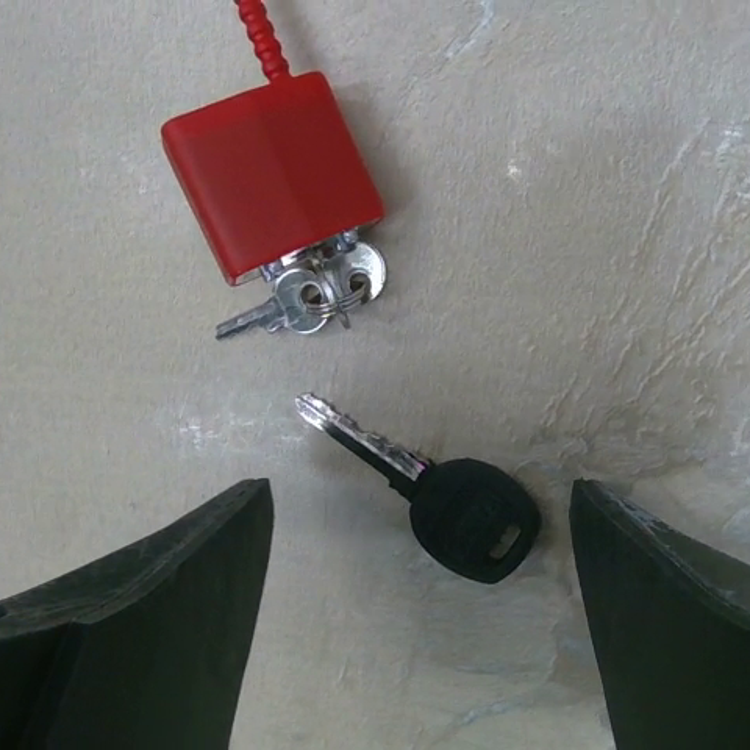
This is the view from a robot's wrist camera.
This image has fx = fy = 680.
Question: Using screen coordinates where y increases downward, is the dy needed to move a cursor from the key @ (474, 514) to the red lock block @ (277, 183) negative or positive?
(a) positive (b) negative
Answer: b

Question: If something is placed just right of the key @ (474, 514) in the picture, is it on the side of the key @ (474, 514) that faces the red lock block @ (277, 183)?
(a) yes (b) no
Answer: b

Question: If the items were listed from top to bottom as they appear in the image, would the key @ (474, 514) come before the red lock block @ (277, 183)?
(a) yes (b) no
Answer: b

